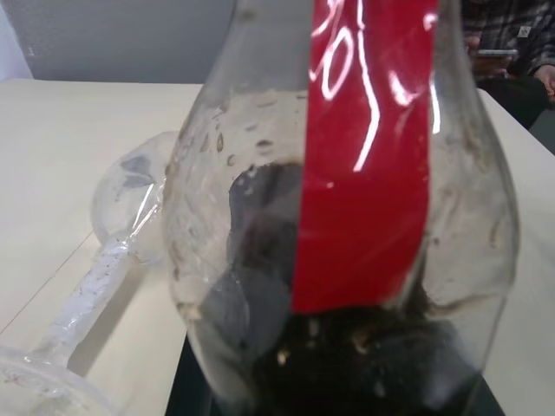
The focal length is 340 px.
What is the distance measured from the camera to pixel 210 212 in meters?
0.187

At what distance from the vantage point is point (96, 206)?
0.205m

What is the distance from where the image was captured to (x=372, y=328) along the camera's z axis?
2.47 inches

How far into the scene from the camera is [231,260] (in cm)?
13.6

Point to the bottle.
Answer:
[347,225]

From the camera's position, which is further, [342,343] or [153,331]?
[153,331]

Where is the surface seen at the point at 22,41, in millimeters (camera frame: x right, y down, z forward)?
(-470, -319, 631)

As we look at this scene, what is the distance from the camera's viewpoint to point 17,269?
23.4 centimetres

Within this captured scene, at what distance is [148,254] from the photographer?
0.204 meters

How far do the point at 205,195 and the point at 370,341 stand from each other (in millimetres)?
156

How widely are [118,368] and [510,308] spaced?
0.219 m

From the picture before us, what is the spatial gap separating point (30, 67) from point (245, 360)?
818 millimetres

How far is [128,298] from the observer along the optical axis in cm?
20.9

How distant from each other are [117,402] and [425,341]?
154 mm

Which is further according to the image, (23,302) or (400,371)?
(23,302)

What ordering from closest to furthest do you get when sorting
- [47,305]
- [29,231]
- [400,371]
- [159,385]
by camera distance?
[400,371] < [159,385] < [47,305] < [29,231]

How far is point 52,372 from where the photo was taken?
11.7 centimetres

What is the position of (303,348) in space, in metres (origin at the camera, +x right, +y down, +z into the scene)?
(0.005, 0.025, 0.062)
